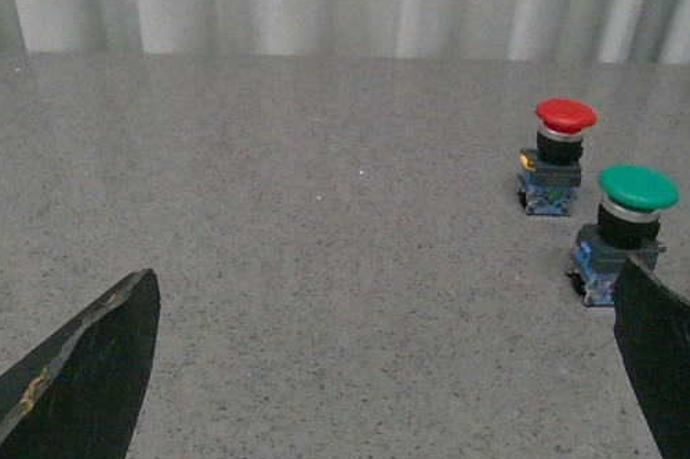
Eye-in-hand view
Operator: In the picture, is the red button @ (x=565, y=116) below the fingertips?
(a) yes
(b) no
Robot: (b) no
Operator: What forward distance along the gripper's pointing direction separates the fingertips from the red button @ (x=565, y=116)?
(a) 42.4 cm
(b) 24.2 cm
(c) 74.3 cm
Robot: (b) 24.2 cm
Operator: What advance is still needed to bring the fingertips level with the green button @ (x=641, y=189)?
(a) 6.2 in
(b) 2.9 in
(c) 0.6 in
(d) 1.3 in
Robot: (a) 6.2 in
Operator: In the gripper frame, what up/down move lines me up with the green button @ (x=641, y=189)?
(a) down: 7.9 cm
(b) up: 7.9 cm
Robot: (a) down: 7.9 cm
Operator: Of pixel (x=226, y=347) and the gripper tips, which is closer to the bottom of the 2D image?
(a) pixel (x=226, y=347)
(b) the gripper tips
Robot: (a) pixel (x=226, y=347)
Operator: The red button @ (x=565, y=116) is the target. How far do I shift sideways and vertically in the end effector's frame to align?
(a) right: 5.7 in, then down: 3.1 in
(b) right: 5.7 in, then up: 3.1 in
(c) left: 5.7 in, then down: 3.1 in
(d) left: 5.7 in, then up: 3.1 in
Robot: (a) right: 5.7 in, then down: 3.1 in
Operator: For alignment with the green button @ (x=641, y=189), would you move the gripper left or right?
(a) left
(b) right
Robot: (b) right
